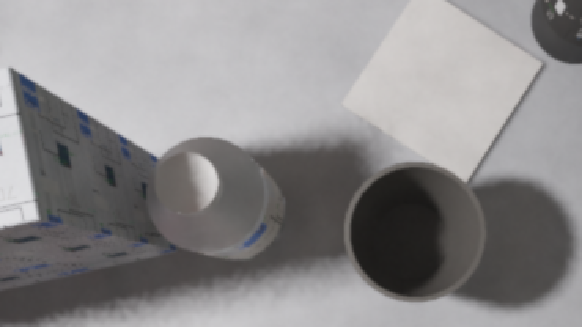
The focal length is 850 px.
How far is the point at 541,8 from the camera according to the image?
524mm

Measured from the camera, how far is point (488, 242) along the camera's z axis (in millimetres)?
543

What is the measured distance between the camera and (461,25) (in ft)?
1.85

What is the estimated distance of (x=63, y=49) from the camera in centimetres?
59.5

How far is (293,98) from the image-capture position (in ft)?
1.88

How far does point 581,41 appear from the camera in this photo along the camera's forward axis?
50.9 centimetres

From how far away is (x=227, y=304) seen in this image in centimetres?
55.7

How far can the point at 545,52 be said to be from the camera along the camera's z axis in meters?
0.56

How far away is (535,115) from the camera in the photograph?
0.55m
